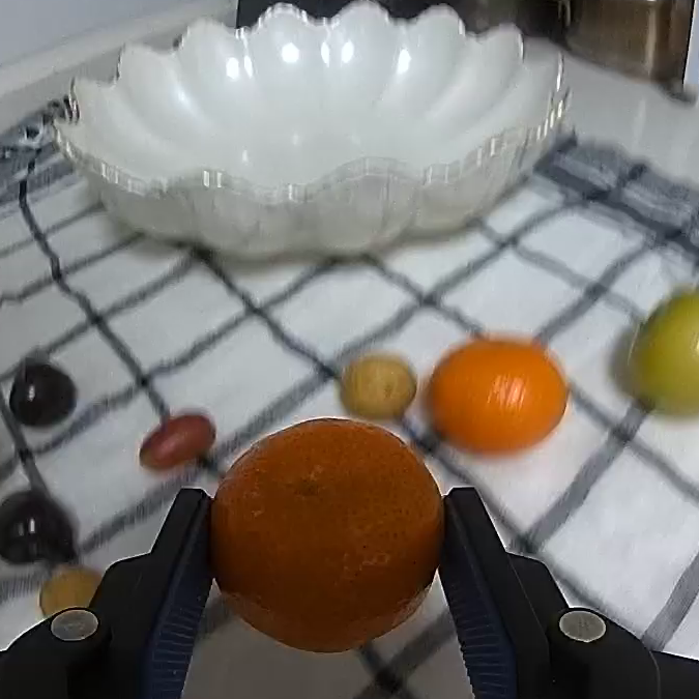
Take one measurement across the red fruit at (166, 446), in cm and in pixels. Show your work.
Real size ≈ 2.9 cm
Endpoints: (140, 460), (212, 424)
Size in pixels = √((212 - 140)² + (460 - 424)²) = 80 px
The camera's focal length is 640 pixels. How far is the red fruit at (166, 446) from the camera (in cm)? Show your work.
Distance from the camera = focal length · real size / size in pixels = 640 · 2.9 / 80 = 23.2 cm
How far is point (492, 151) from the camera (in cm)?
24.1
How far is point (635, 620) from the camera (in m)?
0.16
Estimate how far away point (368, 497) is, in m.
0.10
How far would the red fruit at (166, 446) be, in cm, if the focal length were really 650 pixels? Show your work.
Distance from the camera = focal length · real size / size in pixels = 650 · 2.9 / 80 = 23.6 cm
